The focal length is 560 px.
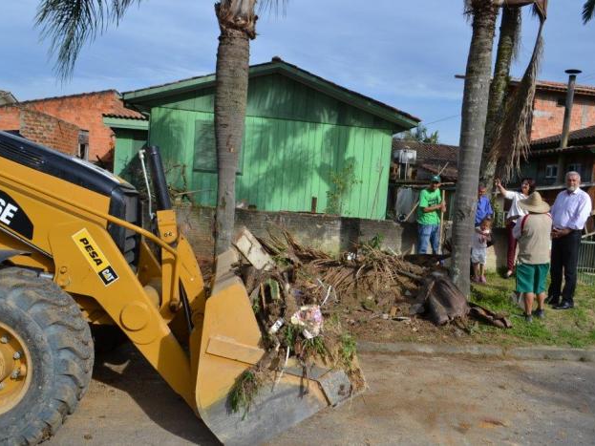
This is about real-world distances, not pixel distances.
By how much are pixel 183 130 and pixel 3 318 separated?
8993mm

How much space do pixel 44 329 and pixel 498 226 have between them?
8926mm

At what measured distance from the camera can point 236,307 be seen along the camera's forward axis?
151 inches

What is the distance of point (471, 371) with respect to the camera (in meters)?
5.85

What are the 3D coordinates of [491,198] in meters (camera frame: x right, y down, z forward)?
(3.74, -0.48, 10.68)

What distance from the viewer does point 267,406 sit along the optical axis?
3.67 m

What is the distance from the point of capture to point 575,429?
450 cm

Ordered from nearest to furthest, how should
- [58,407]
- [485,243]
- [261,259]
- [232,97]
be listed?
[58,407], [261,259], [232,97], [485,243]

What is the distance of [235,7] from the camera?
6868 mm

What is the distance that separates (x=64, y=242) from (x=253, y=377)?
1.63m

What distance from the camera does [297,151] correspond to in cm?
1241

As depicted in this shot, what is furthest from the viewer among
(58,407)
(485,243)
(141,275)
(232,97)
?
(485,243)

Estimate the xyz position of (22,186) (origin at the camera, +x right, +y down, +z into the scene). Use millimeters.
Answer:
(-1920, -253, 3889)

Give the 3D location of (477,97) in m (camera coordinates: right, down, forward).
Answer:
(2.37, -1.65, 7.32)

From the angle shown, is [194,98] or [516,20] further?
[194,98]

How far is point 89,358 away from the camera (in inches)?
146

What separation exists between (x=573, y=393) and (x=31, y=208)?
509 centimetres

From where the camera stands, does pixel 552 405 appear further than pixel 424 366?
No

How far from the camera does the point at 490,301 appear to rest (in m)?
7.93

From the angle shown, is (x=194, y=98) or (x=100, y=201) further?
(x=194, y=98)

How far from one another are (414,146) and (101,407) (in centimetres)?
3480

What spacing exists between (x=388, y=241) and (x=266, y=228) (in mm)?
2071

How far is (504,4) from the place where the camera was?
7542mm
